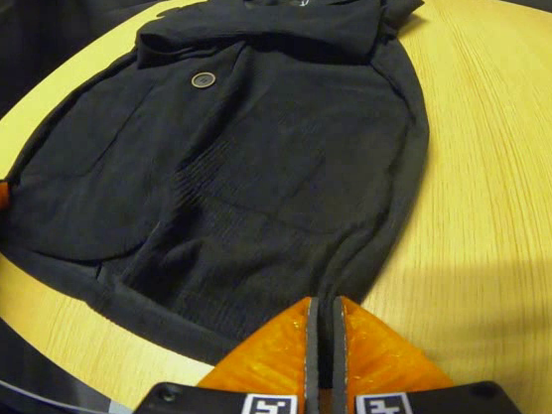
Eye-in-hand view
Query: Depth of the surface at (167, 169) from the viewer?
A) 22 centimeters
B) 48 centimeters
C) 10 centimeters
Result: A) 22 centimeters
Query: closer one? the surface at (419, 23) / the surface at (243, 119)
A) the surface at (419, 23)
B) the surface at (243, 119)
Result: B) the surface at (243, 119)
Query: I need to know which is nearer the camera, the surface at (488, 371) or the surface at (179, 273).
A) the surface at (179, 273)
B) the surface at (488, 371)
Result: B) the surface at (488, 371)
